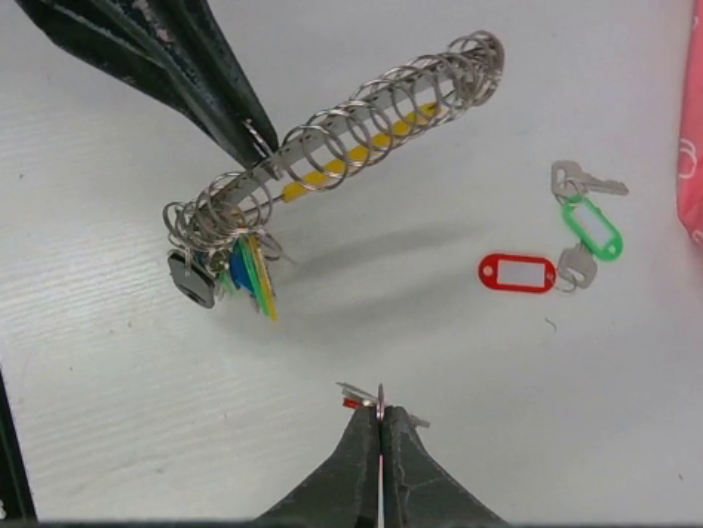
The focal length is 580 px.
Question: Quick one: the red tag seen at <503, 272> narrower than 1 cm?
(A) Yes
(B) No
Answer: (B)

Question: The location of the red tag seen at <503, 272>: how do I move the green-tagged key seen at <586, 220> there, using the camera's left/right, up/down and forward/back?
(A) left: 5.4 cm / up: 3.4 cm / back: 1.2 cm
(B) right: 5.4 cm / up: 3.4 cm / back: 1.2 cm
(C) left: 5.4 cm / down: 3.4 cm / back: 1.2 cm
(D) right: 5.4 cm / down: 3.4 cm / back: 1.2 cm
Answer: (C)

